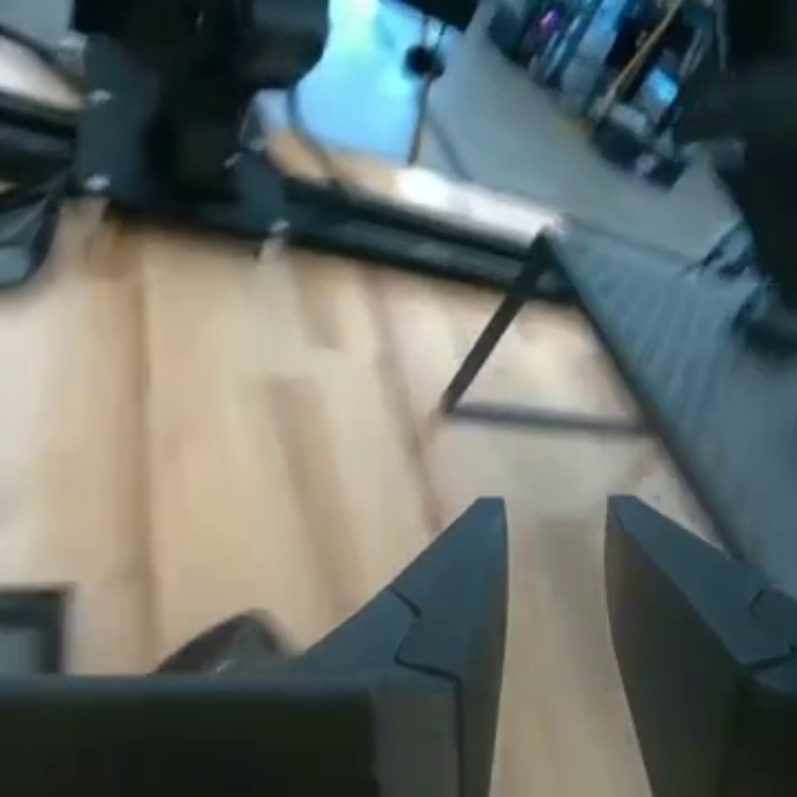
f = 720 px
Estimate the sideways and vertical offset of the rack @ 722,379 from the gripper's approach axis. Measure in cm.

10.3 right, 6.0 down

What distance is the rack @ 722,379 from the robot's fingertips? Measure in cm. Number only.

27.4

